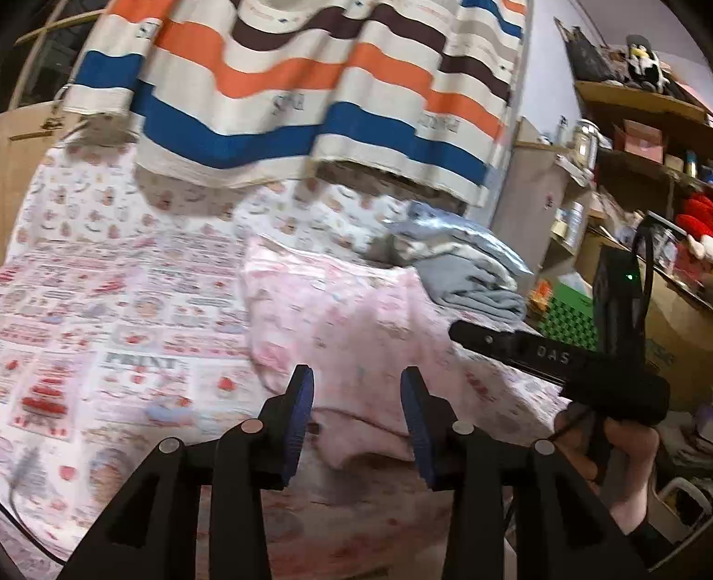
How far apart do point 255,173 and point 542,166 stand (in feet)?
2.419

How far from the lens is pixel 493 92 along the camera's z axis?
0.543m

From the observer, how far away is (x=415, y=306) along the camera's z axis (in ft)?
1.235

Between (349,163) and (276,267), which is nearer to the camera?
(276,267)

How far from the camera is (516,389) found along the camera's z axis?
282mm

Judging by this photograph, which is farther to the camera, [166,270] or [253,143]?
[253,143]

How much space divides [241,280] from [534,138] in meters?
0.912

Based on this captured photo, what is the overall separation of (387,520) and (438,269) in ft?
1.493

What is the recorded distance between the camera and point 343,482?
0.129 metres

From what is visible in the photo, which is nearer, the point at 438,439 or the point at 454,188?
the point at 438,439

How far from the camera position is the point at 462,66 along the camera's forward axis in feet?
1.661

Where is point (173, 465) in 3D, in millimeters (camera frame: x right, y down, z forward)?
(-48, 46, 52)

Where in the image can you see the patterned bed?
(101,315)

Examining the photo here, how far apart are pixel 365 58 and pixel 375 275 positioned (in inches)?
16.19

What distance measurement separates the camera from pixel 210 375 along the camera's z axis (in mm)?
161

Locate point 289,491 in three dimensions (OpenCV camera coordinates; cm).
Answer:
(-3.4, 10.1, 11.3)

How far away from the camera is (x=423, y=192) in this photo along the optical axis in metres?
0.786

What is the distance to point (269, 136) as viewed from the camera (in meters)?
0.430
